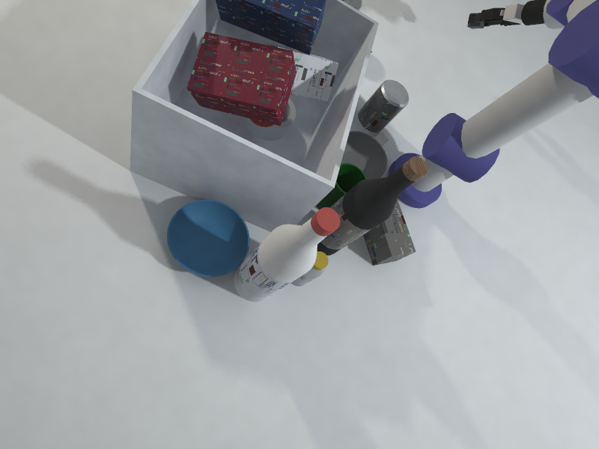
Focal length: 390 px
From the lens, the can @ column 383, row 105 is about 0.879 metres away.
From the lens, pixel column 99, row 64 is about 0.746 metres away.
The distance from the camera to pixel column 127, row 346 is 0.594 metres.
